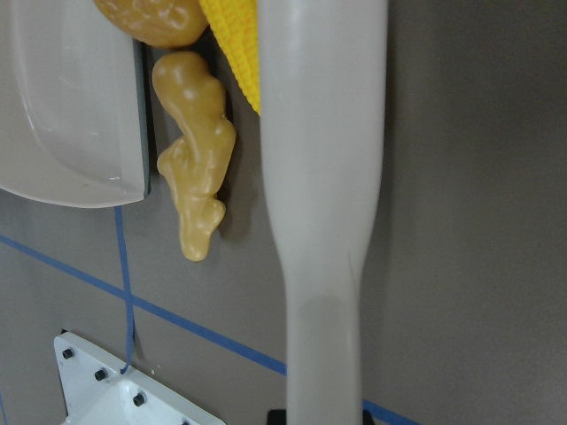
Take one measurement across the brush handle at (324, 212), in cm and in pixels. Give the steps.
Real span ≈ 3.5 cm
Edge pixels: (268, 212), (374, 212)
Apparent span = 374 - 268 = 106 px
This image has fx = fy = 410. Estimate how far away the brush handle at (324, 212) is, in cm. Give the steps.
Depth = focal length × real span / apparent span = 410 × 3.5 / 106 = 13.5 cm
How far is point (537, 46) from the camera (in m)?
0.163
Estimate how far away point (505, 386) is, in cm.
20.4
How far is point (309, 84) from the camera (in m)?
0.126
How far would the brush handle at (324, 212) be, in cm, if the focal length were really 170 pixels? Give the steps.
Depth = focal length × real span / apparent span = 170 × 3.5 / 106 = 5.6 cm
